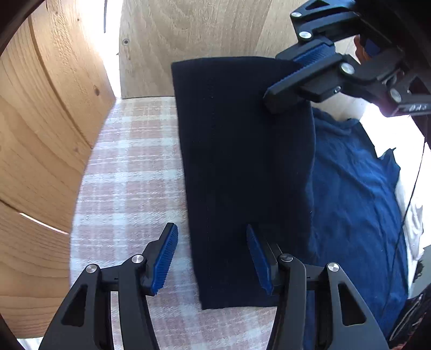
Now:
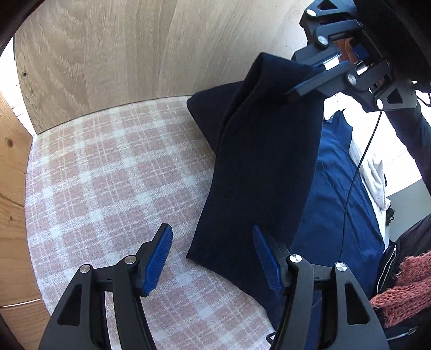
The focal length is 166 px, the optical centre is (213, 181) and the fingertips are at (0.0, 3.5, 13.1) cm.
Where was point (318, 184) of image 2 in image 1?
[365, 210]
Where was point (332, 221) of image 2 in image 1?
[372, 249]
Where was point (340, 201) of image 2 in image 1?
[381, 233]
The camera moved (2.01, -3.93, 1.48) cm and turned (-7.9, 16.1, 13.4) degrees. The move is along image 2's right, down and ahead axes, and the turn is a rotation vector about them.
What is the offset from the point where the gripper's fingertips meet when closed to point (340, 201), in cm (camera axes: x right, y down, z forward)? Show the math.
In image 1: (381, 233)
Lens distortion: too large to triangulate
Depth by eye ≈ 24.6 cm
Right of the camera ≈ 24.3 cm
Down from the camera ≈ 3.8 cm
Offset = (right, down, depth) − fingertips = (24.3, 3.8, 24.6) − (0.0, 3.5, 13.1) = (24.3, 0.3, 11.5) cm
Between the fingers? no
